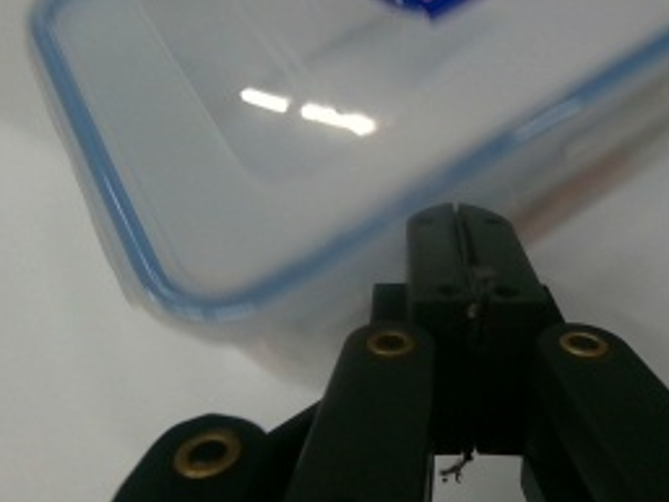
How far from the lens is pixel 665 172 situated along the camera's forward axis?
0.569 ft

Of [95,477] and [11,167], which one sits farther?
[11,167]

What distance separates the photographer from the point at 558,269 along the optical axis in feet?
0.55

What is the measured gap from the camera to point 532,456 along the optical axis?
0.07 meters

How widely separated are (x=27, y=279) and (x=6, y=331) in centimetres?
1.8

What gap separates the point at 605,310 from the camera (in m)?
0.16

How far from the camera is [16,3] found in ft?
0.92

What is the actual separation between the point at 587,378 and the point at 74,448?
0.16 meters

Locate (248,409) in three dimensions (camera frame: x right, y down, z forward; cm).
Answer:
(-2.4, 4.6, 16.9)

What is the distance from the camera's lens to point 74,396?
18.3 cm

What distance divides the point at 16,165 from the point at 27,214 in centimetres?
2.6

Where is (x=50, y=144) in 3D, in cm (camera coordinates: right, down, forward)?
(-11.0, -4.2, 23.2)

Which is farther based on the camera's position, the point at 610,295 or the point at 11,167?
the point at 11,167

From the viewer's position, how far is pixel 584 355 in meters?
0.07

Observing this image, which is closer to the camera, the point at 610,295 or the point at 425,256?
the point at 425,256

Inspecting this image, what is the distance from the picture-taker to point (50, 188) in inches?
8.74
